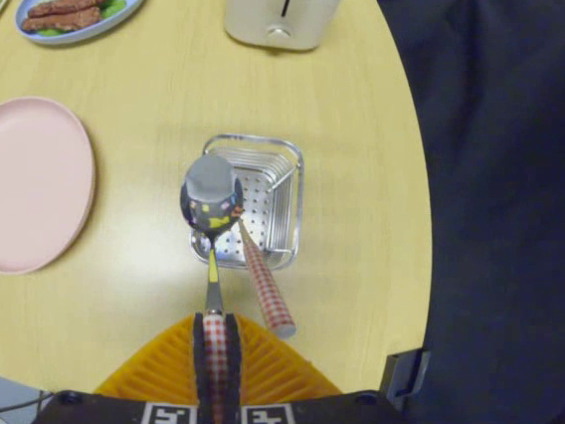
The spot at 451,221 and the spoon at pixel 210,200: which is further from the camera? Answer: the spot at 451,221
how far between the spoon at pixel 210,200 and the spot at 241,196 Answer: roughly 0.8 inches
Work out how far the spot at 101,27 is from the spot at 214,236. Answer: roughly 13.4 inches
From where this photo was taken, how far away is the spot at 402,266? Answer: roughly 13.8 inches
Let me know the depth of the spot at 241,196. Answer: roughly 7.4 inches
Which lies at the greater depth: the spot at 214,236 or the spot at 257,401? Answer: the spot at 214,236
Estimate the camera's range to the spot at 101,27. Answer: roughly 11.1 inches
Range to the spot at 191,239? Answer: roughly 11.7 inches
